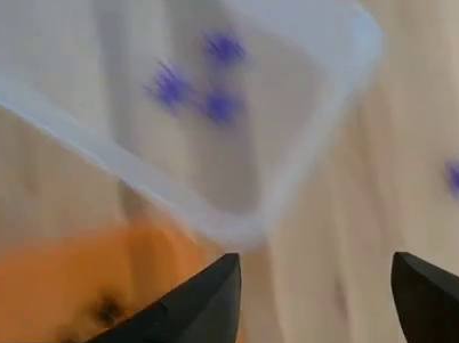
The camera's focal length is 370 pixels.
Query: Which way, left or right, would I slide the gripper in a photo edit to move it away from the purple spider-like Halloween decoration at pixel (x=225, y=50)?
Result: right
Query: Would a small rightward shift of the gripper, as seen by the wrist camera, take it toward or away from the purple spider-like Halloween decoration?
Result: away from
